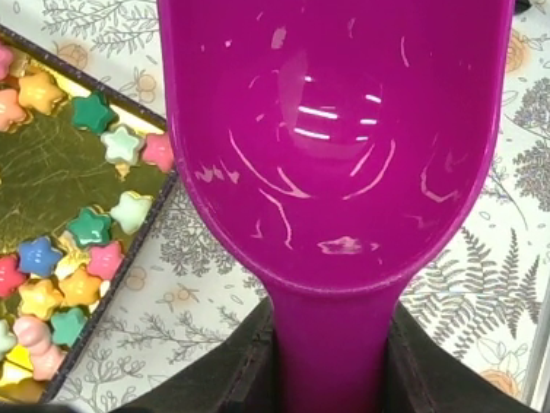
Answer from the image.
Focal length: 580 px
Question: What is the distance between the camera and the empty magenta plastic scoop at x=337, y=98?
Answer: approximately 107 mm

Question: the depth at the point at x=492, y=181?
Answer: approximately 377 mm

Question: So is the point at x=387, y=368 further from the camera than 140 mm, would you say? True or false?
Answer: false

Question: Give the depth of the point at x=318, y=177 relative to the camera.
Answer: approximately 109 mm

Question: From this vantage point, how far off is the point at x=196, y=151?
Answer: approximately 104 mm

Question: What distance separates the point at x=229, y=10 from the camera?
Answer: approximately 100 mm

